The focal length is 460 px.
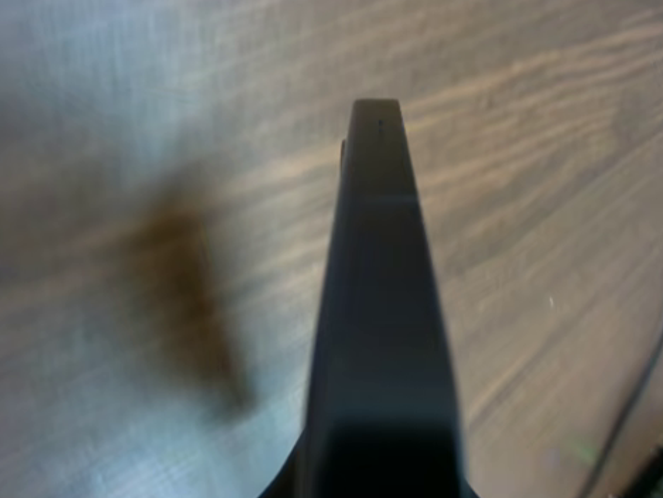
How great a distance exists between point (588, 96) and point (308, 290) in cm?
19.9

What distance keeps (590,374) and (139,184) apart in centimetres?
30.8

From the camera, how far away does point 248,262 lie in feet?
0.578

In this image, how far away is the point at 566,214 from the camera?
0.856 feet

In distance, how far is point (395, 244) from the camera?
0.076 m

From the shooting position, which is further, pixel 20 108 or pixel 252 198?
pixel 252 198

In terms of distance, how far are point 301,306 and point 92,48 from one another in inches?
4.38

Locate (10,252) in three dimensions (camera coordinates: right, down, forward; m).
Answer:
(-0.093, 0.001, 0.143)

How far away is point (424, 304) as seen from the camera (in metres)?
0.065

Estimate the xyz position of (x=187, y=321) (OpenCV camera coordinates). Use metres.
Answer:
(-0.051, 0.026, 0.170)

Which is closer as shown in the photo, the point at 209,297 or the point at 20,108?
the point at 20,108

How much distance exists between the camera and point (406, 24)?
0.617 ft

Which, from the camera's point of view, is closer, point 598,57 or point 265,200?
point 265,200

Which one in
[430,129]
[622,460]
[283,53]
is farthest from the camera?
[622,460]

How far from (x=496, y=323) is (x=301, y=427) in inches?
4.82

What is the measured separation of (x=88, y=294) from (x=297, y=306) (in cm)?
7.3

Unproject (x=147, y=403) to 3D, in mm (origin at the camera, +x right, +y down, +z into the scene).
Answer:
(-64, 55, 169)

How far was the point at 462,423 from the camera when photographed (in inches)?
3.09

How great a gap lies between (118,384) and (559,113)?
9.62 inches

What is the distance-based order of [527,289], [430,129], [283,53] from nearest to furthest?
[283,53], [430,129], [527,289]

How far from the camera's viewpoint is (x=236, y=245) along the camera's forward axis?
6.82 inches

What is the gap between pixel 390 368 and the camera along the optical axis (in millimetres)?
55

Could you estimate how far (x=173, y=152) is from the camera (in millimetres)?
158
